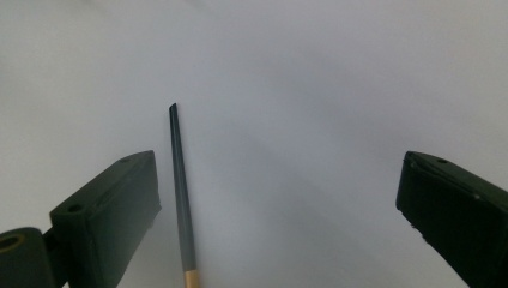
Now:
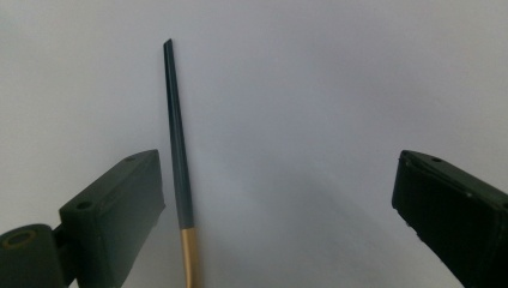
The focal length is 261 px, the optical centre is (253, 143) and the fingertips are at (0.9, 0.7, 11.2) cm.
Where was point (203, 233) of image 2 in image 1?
[205, 274]
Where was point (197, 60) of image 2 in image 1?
[198, 119]
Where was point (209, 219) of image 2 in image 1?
[210, 260]
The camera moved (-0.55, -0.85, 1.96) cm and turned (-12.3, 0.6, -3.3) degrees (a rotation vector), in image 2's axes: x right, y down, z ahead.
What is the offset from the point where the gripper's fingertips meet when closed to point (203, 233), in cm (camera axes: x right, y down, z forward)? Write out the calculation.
In image 1: (205, 274)
Lens distortion: small
Corrected for the turn = (205, 274) rotated by (12.3, -0.6, 3.3) degrees = (201, 207)
Parallax in y = 207 − 233 = -26 px
Pixels from centre = 207 − 143 = 64 px
Depth = (focal length × move down − pixels from centre × move ahead) ÷ parallax = (261 × (-0.85) − 64 × 1.96) ÷ (-26) = (-221.85 − 125.44) ÷ (-26) = -347.29 ÷ (-26) = 13.4 cm
Right of the camera = (x − centre x) × depth ÷ focal length = (203 − 253) × 13.4 ÷ 261 = -2.6 cm
Down from the camera = (y − centre y) × depth ÷ focal length = (233 − 143) × 13.4 ÷ 261 = 4.6 cm
From the fingertips = (right, down, depth) − fingertips = (-2.6, 4.6, 13.4) − (0.9, 0.7, 11.2) = (-3.5, 3.9, 2.2) cm
Would closing now pinch that exact spot? no
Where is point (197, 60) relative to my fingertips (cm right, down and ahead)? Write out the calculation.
In image 1: (198, 119)
Lens distortion: small
Corrected for the turn = (198, 119) rotated by (12.3, -0.6, 3.3) degrees = (196, 57)
Parallax in y = 57 − 60 = -3 px, too small to triangulate
Depth ≈ 15.4 cm
Right of the camera = (x − centre x) × depth ÷ focal length = (197 − 253) × 15.4 ÷ 261 = -3.3 cm
Down from the camera = (y − centre y) × depth ÷ focal length = (60 − 143) × 15.4 ÷ 261 = -4.9 cm
From the fingertips = (right, down, depth) − fingertips = (-3.3, -4.9, 15.4) − (0.9, 0.7, 11.2) = (-4.2, -5.6, 4.2) cm
Would closing now pinch that exact spot? no
